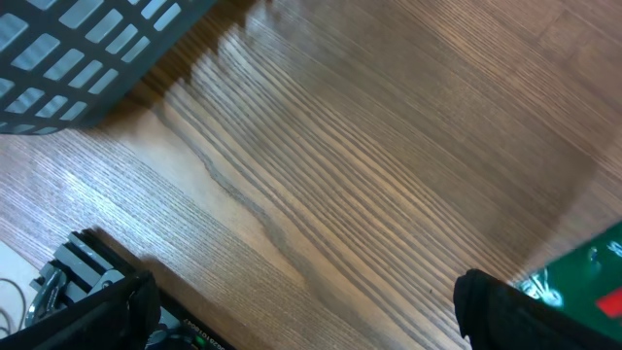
The z-distance from the camera to the packet at column 582, row 277 is 293 mm.
Seen from the camera, pixel column 391, row 317 lies at a depth of 296 mm.
In the real scene, the packet at column 582, row 277 and pixel column 491, row 175 are separated by 126 mm, point to point.
The distance from pixel column 310, row 314 to pixel column 301, row 157 is 148 mm.
Along the camera's viewing axis, pixel column 491, row 175 is 301 mm out.
The direct distance between pixel column 63, row 255 and pixel column 391, row 317 works out to 303 mm.
Seen from the camera, pixel column 310, row 314 lies at a depth of 296 mm.
